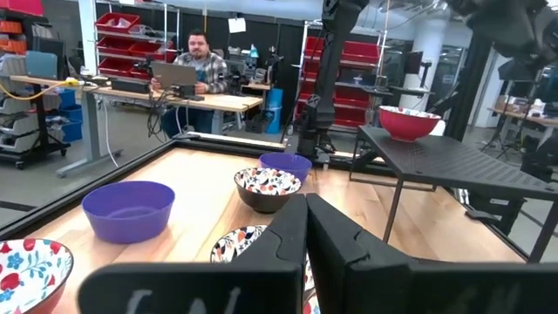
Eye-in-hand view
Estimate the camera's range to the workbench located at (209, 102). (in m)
Roughly 2.04m from the viewpoint.

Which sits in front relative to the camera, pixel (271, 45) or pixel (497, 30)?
Pixel (497, 30) sits closer.

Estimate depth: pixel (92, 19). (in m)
It's 3.64m away.

